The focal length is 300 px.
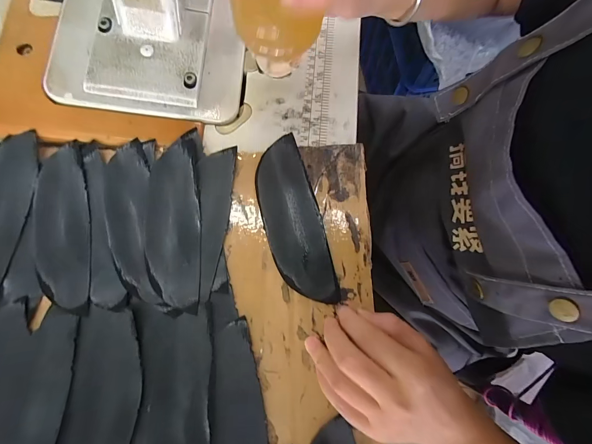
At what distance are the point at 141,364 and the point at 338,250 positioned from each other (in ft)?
0.610

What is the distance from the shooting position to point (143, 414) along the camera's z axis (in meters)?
0.227

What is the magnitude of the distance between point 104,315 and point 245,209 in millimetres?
145

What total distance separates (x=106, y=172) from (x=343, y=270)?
23.2 cm

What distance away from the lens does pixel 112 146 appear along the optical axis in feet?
0.915

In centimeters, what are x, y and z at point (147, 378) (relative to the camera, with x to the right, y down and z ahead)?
(-11.8, 12.4, 23.5)

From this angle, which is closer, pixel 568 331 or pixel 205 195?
pixel 568 331

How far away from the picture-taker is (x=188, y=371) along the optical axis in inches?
9.29

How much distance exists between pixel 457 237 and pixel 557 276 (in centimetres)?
11.2

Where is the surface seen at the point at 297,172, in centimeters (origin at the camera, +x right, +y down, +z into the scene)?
(0.1, -4.5, 27.1)

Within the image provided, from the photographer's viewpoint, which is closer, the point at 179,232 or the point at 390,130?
the point at 179,232

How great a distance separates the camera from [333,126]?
29.5 cm

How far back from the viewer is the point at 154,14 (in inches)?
10.59

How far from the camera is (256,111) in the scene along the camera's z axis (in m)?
0.298

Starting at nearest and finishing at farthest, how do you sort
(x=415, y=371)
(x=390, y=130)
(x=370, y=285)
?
(x=415, y=371) < (x=370, y=285) < (x=390, y=130)

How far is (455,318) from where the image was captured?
0.376m

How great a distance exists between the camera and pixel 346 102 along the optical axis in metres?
0.300

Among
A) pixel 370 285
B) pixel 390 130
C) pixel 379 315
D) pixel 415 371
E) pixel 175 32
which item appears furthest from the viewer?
pixel 390 130

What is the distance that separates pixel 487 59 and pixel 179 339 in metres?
0.797

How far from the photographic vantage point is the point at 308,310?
25.4 cm

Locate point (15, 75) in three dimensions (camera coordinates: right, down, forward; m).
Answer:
(-0.260, -0.135, 0.274)

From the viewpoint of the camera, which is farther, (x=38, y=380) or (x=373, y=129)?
(x=373, y=129)

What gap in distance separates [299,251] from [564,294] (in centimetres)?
18.5
